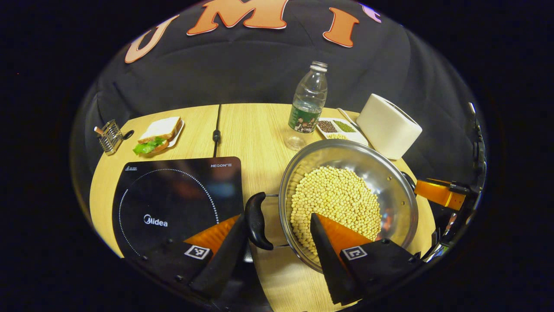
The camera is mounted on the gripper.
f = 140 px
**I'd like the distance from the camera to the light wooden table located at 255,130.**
~33.4 cm.

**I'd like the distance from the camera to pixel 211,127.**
~31.1 cm.

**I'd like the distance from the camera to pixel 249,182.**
~23.9 cm.

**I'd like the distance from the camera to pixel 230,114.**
~36.8 cm.

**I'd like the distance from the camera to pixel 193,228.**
~12.4 cm.

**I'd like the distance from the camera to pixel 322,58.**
~36.2 cm.

